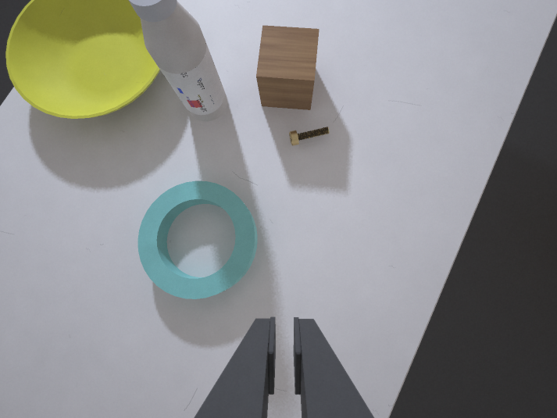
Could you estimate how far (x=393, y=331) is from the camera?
0.942ft

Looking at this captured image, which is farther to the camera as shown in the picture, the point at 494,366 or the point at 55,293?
the point at 494,366

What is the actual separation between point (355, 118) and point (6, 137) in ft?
1.29

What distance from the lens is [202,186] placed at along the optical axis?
0.968 ft

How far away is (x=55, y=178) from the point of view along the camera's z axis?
0.33 meters

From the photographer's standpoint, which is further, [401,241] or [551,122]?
[551,122]

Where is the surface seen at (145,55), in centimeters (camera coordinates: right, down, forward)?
(-15.3, -17.7, 34.6)

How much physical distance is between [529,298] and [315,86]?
1.09 m

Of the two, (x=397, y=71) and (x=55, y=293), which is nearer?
(x=55, y=293)

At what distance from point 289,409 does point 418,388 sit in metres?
0.87

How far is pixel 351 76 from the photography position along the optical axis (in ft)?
1.10

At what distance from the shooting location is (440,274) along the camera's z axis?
0.29 metres

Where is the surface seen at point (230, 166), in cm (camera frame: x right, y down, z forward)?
(-5.1, -4.6, 32.3)

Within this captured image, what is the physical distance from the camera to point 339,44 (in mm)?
344

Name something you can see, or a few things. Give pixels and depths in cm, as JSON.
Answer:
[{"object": "bottle", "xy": [182, 55], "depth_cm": 23.2}, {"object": "bolt", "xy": [306, 135], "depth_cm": 31.5}, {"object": "bowl", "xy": [79, 56], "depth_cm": 34.9}, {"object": "cube", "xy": [287, 66], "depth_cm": 28.0}]

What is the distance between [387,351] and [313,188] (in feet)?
0.57

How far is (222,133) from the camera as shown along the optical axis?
1.082ft

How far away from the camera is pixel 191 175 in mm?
323
